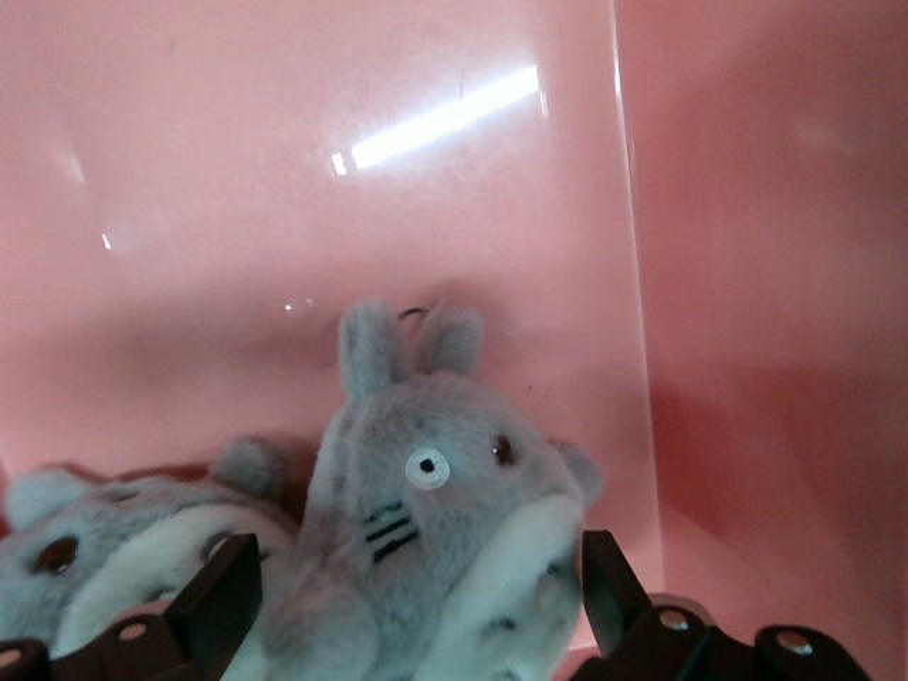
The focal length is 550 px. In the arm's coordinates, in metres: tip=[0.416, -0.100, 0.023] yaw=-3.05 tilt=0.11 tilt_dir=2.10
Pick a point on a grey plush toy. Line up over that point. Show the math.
Grey plush toy: pixel (433, 554)
Where the gripper would land: (421, 542)
Error right in the picture ≈ 0.004 m
Error up in the picture ≈ 0.019 m (measured in the arm's xy plane; from this camera angle, the point appears below the landing spot)
Picture right, in the arm's axes = (cos(yaw), sin(yaw)) = (cos(-3.05), sin(-3.05)) = (-0.996, -0.091)
Picture up, in the arm's axes = (-sin(yaw), cos(yaw)) = (0.091, -0.996)
Move = error right · picture right + error up · picture up = 0.004 · (-0.996, -0.091) + 0.019 · (0.091, -0.996) = (-0.002, -0.019) m
Target = tip + move = (0.416, -0.100) + (-0.002, -0.019) = (0.414, -0.119) m
Distance to move = √((-0.002)² + (-0.019)²) = 0.019 m
Lined up to begin with (within 0.02 m)? 0.019 < 0.02, so yes
